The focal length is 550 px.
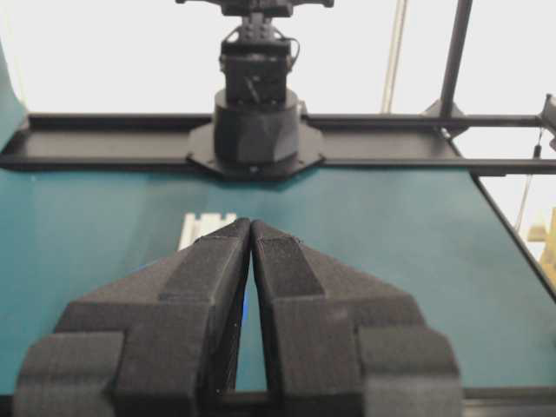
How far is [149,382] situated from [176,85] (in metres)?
1.102

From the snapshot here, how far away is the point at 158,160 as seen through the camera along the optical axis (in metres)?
0.814

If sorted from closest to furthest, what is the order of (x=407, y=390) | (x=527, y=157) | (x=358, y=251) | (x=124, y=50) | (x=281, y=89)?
(x=407, y=390), (x=358, y=251), (x=281, y=89), (x=527, y=157), (x=124, y=50)

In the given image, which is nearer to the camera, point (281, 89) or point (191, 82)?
point (281, 89)

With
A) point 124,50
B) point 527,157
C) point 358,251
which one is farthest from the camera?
point 124,50

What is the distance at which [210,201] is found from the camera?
2.435ft

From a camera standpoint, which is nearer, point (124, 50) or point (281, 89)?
point (281, 89)

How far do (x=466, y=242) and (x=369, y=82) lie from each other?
56.0 centimetres

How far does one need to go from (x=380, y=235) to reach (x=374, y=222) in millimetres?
29

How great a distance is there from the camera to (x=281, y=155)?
78.8 cm

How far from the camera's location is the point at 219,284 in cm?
10.8

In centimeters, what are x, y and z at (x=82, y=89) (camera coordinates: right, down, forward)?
(-38.0, -23.6, 113.4)

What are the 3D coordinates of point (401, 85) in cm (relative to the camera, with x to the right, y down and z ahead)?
(27.7, -24.6, 114.2)

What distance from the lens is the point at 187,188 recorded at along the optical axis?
2.523 feet

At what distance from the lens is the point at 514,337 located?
538mm

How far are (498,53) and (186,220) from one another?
2.492ft

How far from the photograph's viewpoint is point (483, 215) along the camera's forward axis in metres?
0.719

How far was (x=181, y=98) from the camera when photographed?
114.4cm

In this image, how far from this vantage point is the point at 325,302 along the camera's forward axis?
0.294 ft

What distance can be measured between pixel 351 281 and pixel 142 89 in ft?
3.602

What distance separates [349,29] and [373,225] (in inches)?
21.13

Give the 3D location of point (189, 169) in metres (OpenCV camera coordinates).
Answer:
(-0.114, -0.051, 0.806)

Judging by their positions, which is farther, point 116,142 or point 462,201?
point 116,142
